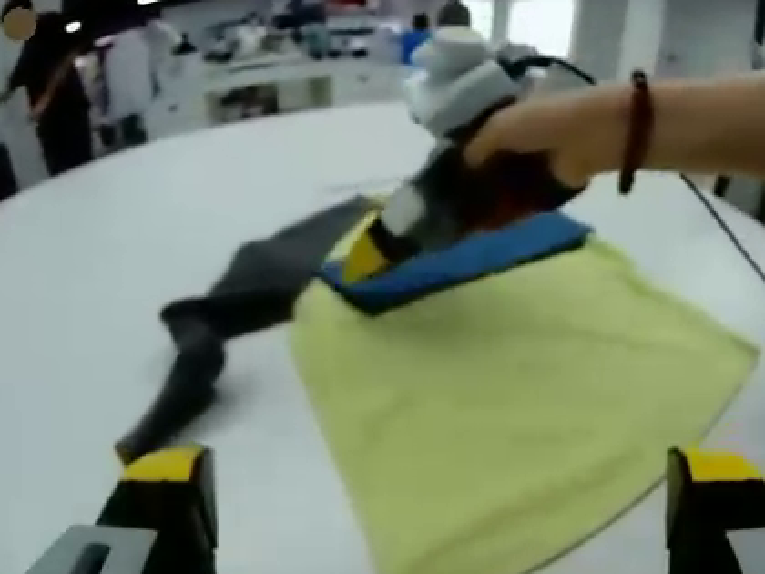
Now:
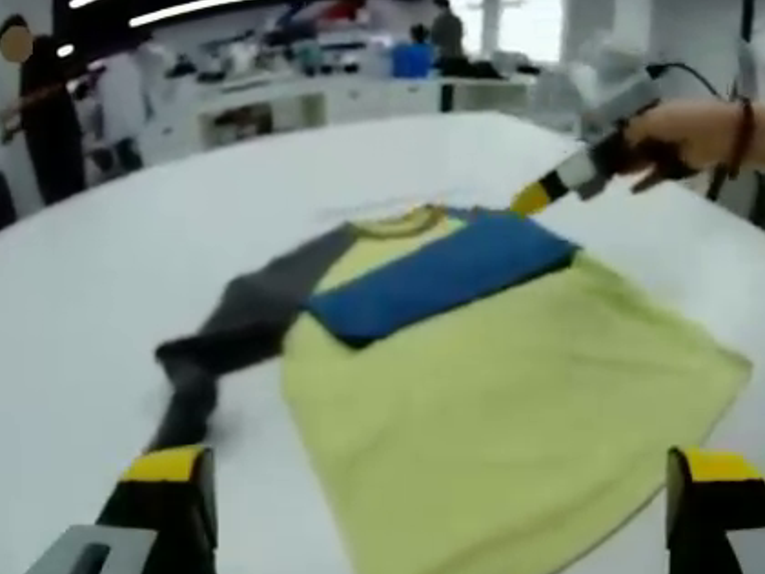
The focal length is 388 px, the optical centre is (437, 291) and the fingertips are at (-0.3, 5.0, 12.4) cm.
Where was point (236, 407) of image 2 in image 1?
[244, 371]
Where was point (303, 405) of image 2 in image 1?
[314, 371]
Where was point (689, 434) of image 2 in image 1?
[697, 418]
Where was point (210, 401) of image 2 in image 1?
[217, 365]
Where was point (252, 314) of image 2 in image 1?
[262, 279]
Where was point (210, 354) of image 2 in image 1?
[219, 315]
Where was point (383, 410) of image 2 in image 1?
[397, 378]
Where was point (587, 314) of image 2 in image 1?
[598, 295]
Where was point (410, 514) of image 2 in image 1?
[424, 484]
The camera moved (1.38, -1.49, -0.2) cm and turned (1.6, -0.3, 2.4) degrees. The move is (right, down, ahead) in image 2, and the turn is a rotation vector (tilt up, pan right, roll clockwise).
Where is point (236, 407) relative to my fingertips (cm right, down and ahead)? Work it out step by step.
Match in image 1: (244, 371)
Lens distortion: too large to triangulate
Depth: about 25.2 cm
Right of the camera: about -15.0 cm
Down from the camera: about 8.7 cm
From the fingertips = (right, down, depth) - fingertips = (-15.0, 8.7, 25.2) - (-0.3, 5.0, 12.4) = (-14.7, 3.7, 12.8) cm
Would closing now pinch that exact spot? no
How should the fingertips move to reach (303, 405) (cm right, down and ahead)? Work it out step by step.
Match in image 1: (314, 371)
Lens distortion: too large to triangulate
Depth: about 25.8 cm
Right of the camera: about -9.6 cm
Down from the camera: about 8.2 cm
From the fingertips = (right, down, depth) - fingertips = (-9.6, 8.2, 25.8) - (-0.3, 5.0, 12.4) = (-9.3, 3.2, 13.4) cm
Would closing now pinch that exact spot? no
